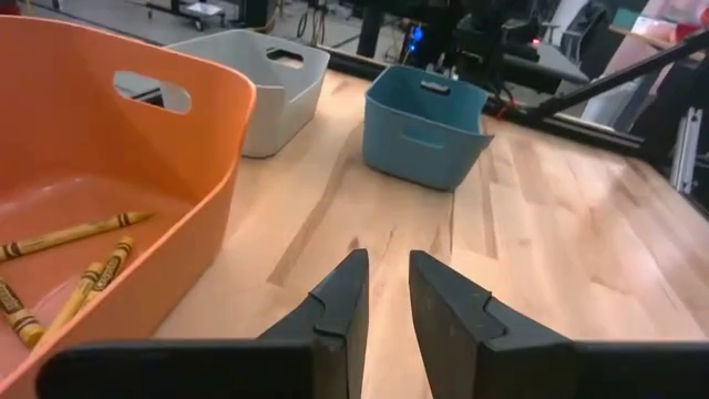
Where's the white bin at <284, 112> relative to the claw, left or right?
[a] right
[b] left
[b]
In the photo, does the yellow crayon at <18, 248> appear to the left of the hand?
[a] No
[b] Yes
[b]
Camera frame question: should the TCP go up or down to point at the white bin at <284, 112>?
[a] up
[b] down
[a]
How far does the hand need to go straight ahead to be even with the teal bin at <427, 142>?
[a] 5.1 inches
[b] 2.5 inches
[c] 10.7 inches
[d] 1.2 inches
[c]
How far apart sideways are the gripper tips and the teal bin at <427, 142>, and in what direction?
[a] 2.4 inches left
[b] 2.4 inches right
[b]
